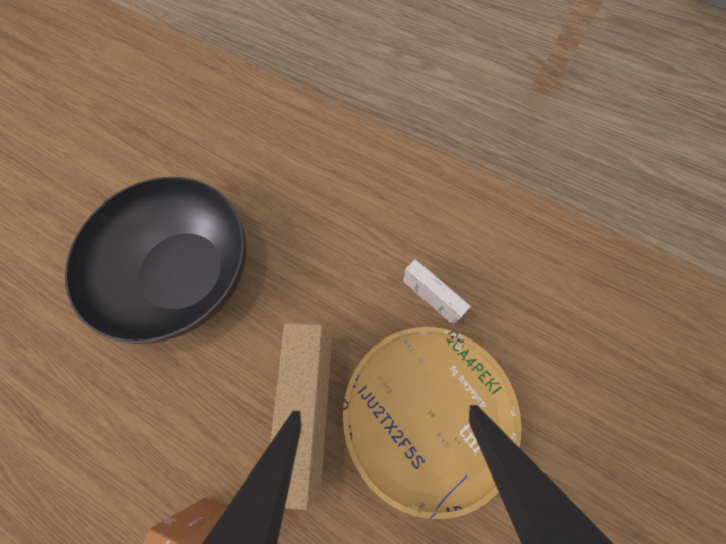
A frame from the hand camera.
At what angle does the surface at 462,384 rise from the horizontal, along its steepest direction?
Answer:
0 deg.
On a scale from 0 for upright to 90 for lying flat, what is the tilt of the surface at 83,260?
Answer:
18 deg.
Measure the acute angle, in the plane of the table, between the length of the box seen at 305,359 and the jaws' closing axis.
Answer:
86 deg.
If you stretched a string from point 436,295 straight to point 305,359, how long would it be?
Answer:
0.136 meters.
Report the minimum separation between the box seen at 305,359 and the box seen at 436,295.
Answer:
0.097 meters.
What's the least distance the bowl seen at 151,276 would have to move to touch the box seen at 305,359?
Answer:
0.070 meters.
